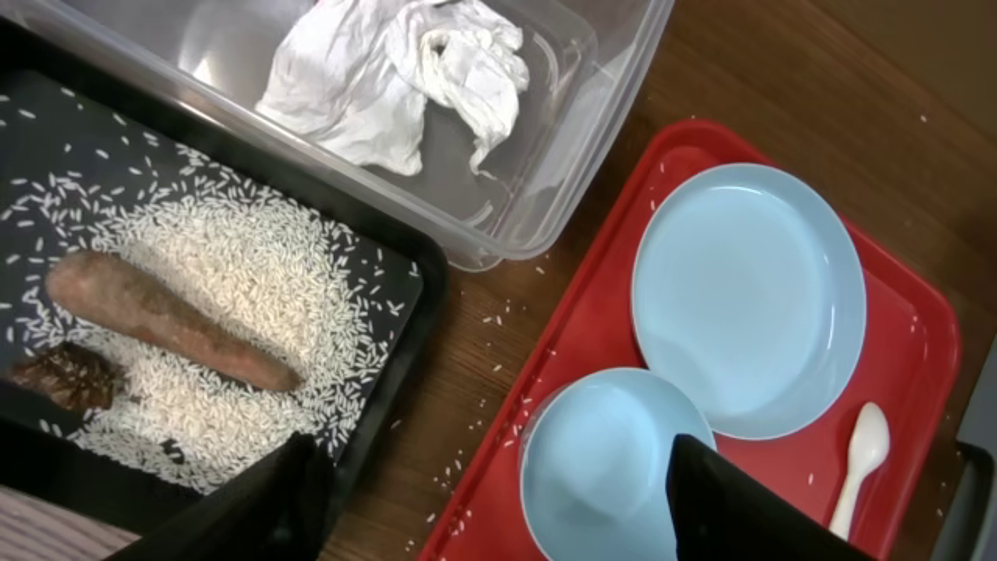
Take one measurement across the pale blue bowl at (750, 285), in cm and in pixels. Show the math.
Real size ≈ 18.3 cm
Opposite edges: (657, 208), (844, 387)
Size in the image = √((844 − 657)² + (387 − 208)²) = 259 px
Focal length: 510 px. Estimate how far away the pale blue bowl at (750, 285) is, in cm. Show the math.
Distance from the camera = focal length × real size / size in the image = 510 × 18.3 / 259 = 36.0 cm
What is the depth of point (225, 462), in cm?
27.3
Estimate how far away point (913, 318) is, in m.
0.39
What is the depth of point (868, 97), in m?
0.40
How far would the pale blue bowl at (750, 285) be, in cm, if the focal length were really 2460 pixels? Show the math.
Distance from the camera = focal length × real size / size in the image = 2460 × 18.3 / 259 = 173.8 cm
